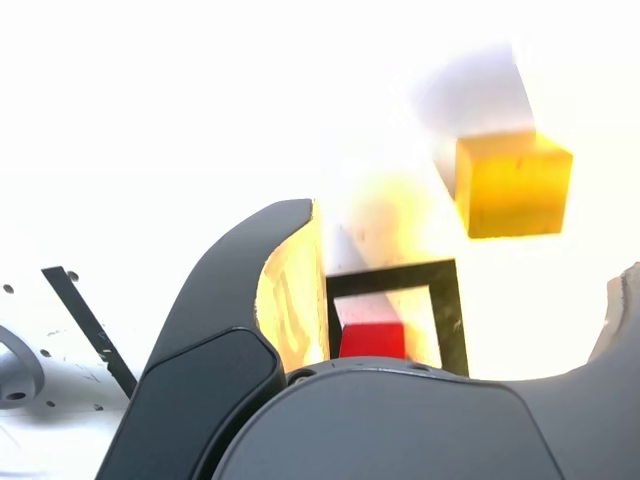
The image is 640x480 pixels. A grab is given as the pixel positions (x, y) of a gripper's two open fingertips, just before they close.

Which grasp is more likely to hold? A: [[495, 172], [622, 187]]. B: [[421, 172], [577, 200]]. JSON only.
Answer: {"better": "B", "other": "finger_hits_object"}

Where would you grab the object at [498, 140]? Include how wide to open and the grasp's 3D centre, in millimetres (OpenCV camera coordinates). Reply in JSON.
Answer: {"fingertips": [[418, 178], [586, 172]], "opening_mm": 80, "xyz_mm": [91, -32, 194]}

